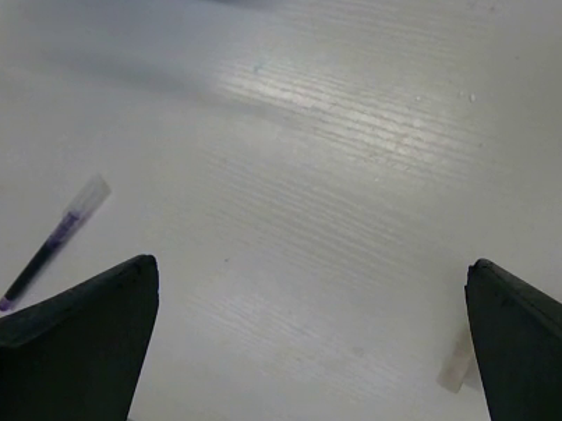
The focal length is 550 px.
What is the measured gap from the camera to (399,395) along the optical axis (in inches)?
11.88

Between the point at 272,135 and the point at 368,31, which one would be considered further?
the point at 272,135

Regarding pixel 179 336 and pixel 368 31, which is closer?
pixel 368 31

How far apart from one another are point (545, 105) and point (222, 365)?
24.6cm

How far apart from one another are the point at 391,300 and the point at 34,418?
0.232 metres

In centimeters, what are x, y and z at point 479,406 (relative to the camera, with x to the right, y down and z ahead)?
(10.4, 10.3, 28.1)

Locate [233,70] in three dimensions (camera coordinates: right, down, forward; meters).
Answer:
(-0.029, -0.087, 0.342)

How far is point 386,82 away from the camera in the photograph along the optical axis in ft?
0.973

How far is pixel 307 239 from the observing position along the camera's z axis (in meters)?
0.323

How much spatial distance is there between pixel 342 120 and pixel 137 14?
16.8 centimetres

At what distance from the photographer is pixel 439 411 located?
291 mm

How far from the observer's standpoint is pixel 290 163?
32.6cm

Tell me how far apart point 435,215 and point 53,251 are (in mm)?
284

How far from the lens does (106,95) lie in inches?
15.39

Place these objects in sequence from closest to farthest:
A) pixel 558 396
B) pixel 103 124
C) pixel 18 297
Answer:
pixel 558 396 → pixel 103 124 → pixel 18 297

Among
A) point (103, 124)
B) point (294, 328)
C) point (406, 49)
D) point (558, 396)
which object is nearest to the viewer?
point (558, 396)

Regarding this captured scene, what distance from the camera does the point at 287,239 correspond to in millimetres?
330

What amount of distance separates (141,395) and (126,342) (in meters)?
0.281

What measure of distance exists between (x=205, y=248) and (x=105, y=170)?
0.098 meters

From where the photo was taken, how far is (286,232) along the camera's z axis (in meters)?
0.330

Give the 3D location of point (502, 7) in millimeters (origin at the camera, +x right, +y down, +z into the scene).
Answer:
(113, -103, 266)

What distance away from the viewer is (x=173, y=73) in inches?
14.30

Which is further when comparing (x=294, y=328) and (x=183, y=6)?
(x=183, y=6)
